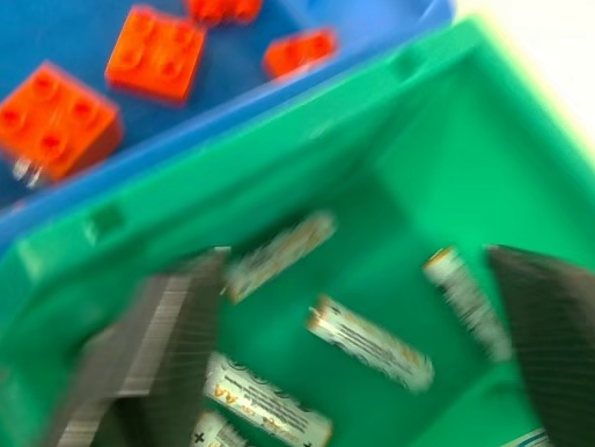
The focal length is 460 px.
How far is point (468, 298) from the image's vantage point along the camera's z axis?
0.639 ft

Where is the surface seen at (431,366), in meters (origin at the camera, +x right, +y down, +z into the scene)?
(0.055, 0.059, 0.188)

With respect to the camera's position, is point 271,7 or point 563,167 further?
point 271,7

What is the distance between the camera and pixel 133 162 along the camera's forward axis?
111 millimetres

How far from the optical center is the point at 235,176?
0.10 metres

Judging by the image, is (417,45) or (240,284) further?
(240,284)

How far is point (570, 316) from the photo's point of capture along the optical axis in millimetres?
70

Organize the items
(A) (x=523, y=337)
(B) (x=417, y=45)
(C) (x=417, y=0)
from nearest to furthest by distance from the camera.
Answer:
(A) (x=523, y=337) → (B) (x=417, y=45) → (C) (x=417, y=0)

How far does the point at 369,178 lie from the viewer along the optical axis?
0.21m

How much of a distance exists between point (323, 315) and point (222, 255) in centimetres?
8.6

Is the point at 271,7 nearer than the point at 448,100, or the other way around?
the point at 448,100

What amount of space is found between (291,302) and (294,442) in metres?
0.05

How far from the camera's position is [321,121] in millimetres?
112

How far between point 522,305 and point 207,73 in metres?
0.16

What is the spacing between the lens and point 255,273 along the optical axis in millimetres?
179

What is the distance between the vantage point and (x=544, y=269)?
8.0 cm

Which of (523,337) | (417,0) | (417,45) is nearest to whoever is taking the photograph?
(523,337)

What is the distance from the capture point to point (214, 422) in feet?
0.51

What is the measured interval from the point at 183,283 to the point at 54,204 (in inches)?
1.81

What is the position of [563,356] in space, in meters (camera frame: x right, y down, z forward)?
(0.042, 0.021, 0.072)

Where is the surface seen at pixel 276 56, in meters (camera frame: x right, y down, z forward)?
(-0.009, -0.073, 0.199)

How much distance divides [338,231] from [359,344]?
4.9 cm

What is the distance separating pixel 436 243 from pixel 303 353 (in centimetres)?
7.8
